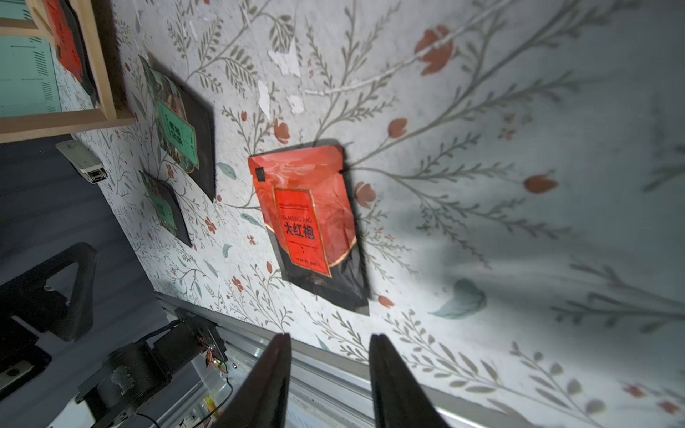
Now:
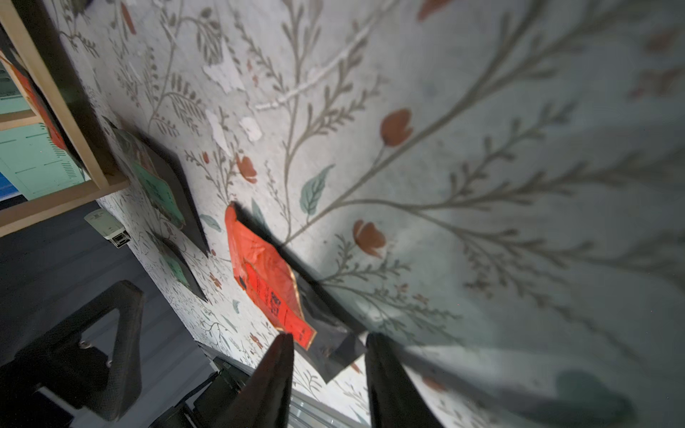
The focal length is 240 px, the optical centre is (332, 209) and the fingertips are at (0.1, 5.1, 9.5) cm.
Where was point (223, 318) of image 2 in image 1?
[205, 263]
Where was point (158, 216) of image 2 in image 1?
[162, 158]
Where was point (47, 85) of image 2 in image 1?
[85, 11]
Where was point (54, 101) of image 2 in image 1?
[88, 26]
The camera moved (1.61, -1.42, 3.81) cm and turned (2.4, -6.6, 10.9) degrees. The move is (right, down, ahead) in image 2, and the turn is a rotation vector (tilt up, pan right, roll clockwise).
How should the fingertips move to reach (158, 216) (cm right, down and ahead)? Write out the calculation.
In image 1: (162, 158)
Lens distortion: small
With the camera's turn undone = (162, 158) rotated by (-2.4, 6.6, -10.9) degrees = (196, 200)
Parallax in x = 196 − 158 = 38 px
Pixels from centre = 196 − 332 = -136 px
Depth = (focal length × move right − pixels from centre × move ahead) / parallax = (240 × 1.61 − (-136) × 3.81) / 38 = (386.4 − (-518.16)) / 38 = 904.56 / 38 = 23.8 cm
Right of the camera = (x − centre x) × depth / focal length = (158 − 332) × 23.8 / 240 = -17.3 cm
Down from the camera = (y − centre y) × depth / focal length = (216 − 209) × 23.8 / 240 = 0.7 cm
From the fingertips = (right, down, depth) − fingertips = (-17.3, 0.7, 23.8) − (0.1, 5.1, 9.5) = (-17.4, -4.4, 14.3) cm
Between the fingers? no
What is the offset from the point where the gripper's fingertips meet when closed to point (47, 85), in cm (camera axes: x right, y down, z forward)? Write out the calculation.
In image 1: (85, 11)
Lens distortion: small
With the camera's turn undone = (85, 11) rotated by (-2.4, 6.6, -10.9) degrees = (115, 87)
Parallax in x = 115 − 47 = 68 px
Pixels from centre = 115 − 332 = -217 px
Depth = (focal length × move right − pixels from centre × move ahead) / parallax = (240 × 1.61 − (-217) × 3.81) / 68 = (386.4 − (-826.77)) / 68 = 1213.17 / 68 = 17.8 cm
Right of the camera ≈ -21.2 cm
Down from the camera ≈ -8.6 cm
From the fingertips = (right, down, depth) − fingertips = (-21.2, -8.6, 17.8) − (0.1, 5.1, 9.5) = (-21.3, -13.7, 8.3) cm
Between the fingers? no
